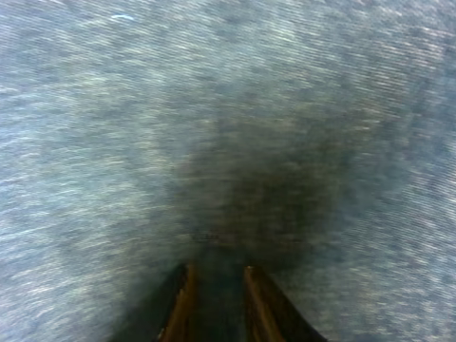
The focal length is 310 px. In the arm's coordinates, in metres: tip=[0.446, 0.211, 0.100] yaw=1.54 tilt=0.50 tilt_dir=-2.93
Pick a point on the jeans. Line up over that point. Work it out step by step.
Jeans: pixel (74, 134)
Where the gripper would land: (216, 282)
Gap right in the picture: about -0.043 m
Gap up in the picture: about 0.046 m
Picture right, in the arm's axes = (cos(yaw), sin(yaw)) = (cos(1.54), sin(1.54)) = (0.031, 1.000)
Picture up, in the arm's axes = (-sin(yaw), cos(yaw)) = (-1.000, 0.031)
Move = gap right * picture right + gap up * picture up = -0.043 * (0.031, 1.000) + 0.046 * (-1.000, 0.031) = (-0.047, -0.042) m
Target = tip + move = (0.446, 0.211) + (-0.047, -0.042) = (0.399, 0.169) m
Distance to move = sqrt((-0.047)^2 + (-0.042)^2) = 0.063 m
Lined up before the move (within 0.02 m)? 0.063 >= 0.02, so no
